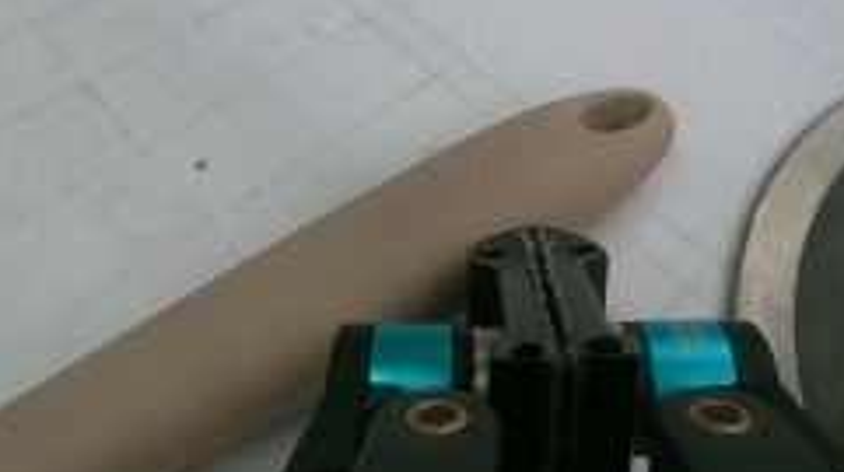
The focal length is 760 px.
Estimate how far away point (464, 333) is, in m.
0.08
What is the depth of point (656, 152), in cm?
11.2
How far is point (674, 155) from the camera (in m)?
0.13
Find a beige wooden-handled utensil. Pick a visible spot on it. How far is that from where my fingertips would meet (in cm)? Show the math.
Where the fingertips would meet: pixel (511, 312), depth ≈ 11.2 cm
Beige wooden-handled utensil: pixel (211, 368), depth ≈ 8.2 cm
Ahead = object depth - fingertip depth = 8.2 - 11.2 = -3.0 cm
Right of the fingertips ≈ -3.5 cm
Down from the fingertips ≈ 0.4 cm
Distance = √(ahead² + right² + down²) = √((-3.0)² + (-3.5)² + 0.4²) = 4.6 cm
